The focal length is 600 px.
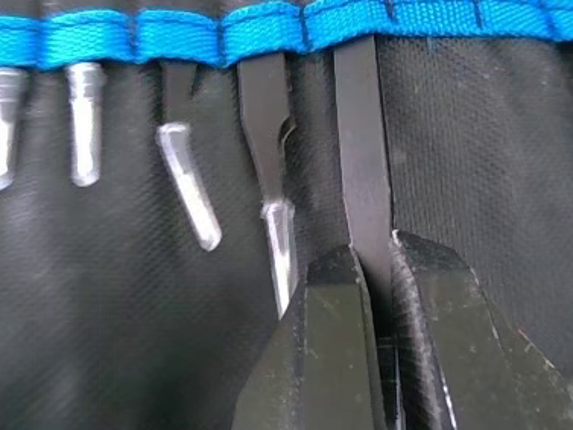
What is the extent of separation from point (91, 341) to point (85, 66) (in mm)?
56

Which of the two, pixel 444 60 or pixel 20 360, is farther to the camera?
pixel 444 60

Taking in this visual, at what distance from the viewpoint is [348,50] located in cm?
13.3

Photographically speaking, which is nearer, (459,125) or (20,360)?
(20,360)

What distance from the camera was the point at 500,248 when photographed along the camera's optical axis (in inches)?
4.80

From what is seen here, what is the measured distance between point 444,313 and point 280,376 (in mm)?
21

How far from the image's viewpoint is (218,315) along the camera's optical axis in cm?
11.2

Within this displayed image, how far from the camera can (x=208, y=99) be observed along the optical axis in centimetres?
12.7

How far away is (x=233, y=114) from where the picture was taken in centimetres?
12.7

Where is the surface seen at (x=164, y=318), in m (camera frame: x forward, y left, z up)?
(0.109, 0.022, -0.019)

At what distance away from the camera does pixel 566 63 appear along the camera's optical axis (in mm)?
145

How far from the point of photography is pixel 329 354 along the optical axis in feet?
0.22

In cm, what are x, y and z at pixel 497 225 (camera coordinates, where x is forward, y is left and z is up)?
(12.3, -4.4, -0.2)

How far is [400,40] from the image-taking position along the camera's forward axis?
136 mm

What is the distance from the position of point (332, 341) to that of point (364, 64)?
3.11 inches

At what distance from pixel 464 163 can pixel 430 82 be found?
0.02 m

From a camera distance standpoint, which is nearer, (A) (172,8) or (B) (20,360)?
(B) (20,360)
